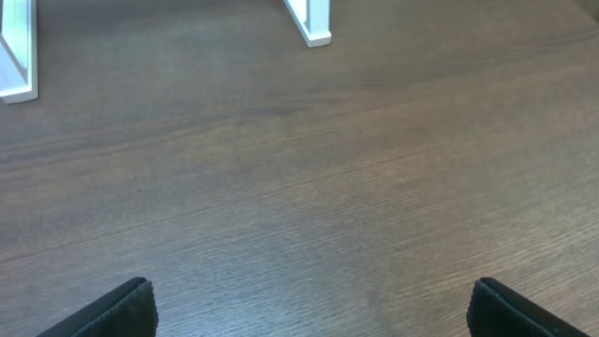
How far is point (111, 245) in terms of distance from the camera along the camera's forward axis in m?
0.287

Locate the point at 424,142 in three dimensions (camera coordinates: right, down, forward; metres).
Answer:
(0.116, -0.024, 0.355)

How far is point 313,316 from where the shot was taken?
26.9 centimetres

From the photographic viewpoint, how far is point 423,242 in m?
0.302

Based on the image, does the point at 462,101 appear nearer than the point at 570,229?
No

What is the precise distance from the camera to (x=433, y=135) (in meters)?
0.360

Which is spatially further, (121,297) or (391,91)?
(391,91)

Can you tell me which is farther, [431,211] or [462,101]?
[462,101]

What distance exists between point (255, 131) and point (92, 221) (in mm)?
148

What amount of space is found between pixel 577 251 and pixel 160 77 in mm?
399

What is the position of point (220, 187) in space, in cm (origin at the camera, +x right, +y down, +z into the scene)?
(-6.4, 1.5, 31.8)

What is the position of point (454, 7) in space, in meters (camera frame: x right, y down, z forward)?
(0.192, -0.199, 0.469)

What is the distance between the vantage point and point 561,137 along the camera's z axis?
1.209ft

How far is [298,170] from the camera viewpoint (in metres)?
0.331

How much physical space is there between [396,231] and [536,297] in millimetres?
113

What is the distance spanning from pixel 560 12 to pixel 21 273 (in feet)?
2.059

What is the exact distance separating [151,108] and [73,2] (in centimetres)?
18.3

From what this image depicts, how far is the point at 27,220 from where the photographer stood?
0.294m

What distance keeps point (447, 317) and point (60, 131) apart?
34.6 cm

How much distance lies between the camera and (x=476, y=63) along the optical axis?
41.8cm

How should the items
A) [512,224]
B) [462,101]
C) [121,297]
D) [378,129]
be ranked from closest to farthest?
1. [121,297]
2. [512,224]
3. [378,129]
4. [462,101]

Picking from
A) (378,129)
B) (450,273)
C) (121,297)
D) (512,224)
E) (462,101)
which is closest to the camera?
(121,297)

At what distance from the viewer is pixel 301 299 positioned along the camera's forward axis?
0.274m
